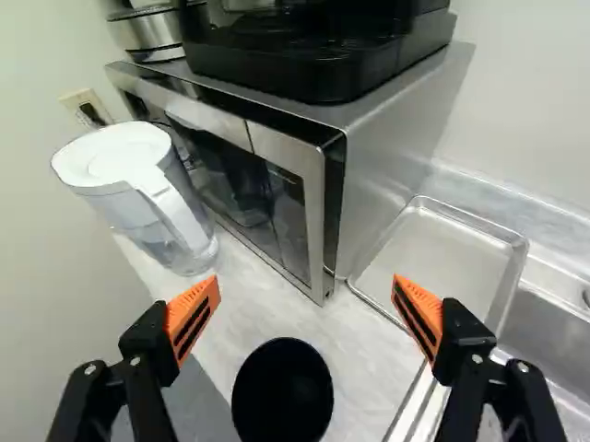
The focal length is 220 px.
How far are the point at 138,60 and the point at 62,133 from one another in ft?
1.001

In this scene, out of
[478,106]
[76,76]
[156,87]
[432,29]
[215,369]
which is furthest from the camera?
[76,76]

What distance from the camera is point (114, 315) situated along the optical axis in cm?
77.8

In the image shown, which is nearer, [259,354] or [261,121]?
[261,121]

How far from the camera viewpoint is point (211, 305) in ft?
0.562

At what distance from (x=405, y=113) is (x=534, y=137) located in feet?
1.125

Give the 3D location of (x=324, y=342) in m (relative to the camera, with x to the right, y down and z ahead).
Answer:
(0.034, 0.188, 0.370)

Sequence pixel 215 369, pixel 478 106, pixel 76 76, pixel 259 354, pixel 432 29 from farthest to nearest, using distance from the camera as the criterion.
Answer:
1. pixel 76 76
2. pixel 478 106
3. pixel 215 369
4. pixel 432 29
5. pixel 259 354

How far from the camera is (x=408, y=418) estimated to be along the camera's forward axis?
301 millimetres

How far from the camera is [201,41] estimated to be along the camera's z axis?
26.3 cm

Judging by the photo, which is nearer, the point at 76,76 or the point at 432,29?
the point at 432,29

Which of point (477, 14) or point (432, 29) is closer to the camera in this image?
point (432, 29)

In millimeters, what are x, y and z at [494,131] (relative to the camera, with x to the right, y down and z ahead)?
(370, -194, 419)

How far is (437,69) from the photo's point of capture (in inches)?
10.05

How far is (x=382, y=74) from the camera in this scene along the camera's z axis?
0.701 feet

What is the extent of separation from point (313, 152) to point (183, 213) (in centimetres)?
21.0

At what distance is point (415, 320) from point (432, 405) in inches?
10.79

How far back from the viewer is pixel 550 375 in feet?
1.440

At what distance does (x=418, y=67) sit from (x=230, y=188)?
28.8cm

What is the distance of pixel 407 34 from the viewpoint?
0.221 meters

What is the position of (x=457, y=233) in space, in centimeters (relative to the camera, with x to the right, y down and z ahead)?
(34.7, 0.6, 49.4)

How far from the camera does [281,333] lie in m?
0.387

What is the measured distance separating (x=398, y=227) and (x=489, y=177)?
0.216m
